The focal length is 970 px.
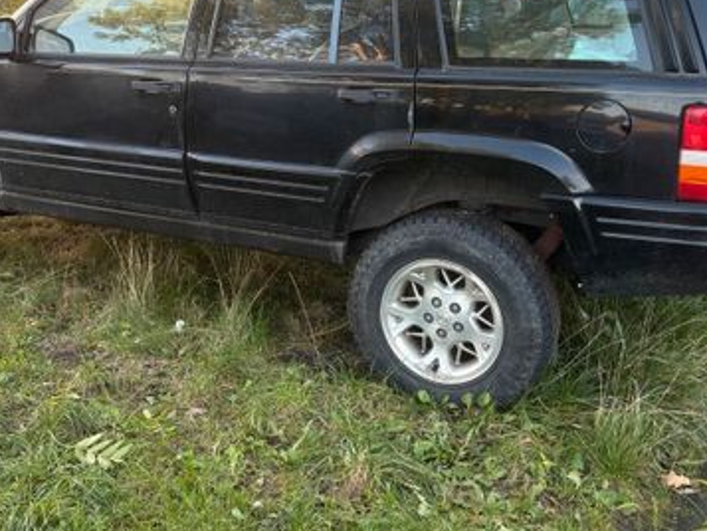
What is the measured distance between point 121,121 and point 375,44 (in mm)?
1191

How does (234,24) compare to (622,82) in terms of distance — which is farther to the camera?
(234,24)

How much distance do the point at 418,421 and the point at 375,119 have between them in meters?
1.10

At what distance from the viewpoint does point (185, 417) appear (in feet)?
11.3

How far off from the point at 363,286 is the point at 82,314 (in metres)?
1.39

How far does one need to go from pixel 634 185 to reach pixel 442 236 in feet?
2.26

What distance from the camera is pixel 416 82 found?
3.45 meters

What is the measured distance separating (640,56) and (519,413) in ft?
4.34

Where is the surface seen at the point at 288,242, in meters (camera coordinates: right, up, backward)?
(-0.26, 0.09, -3.89)

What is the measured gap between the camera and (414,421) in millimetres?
3509

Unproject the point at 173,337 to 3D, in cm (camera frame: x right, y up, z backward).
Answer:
(-75, -30, -404)

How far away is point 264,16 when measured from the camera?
12.4ft

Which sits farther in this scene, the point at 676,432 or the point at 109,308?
the point at 109,308

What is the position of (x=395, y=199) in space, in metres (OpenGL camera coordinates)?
(0.16, 0.25, -3.66)

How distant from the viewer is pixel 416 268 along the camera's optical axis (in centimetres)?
359

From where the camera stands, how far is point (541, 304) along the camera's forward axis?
3445mm

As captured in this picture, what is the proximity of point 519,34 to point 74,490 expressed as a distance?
2.11 metres

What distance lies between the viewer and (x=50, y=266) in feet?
15.8

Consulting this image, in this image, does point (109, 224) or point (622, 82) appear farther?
point (109, 224)

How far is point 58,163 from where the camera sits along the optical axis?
13.9 ft

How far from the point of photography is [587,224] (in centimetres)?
331
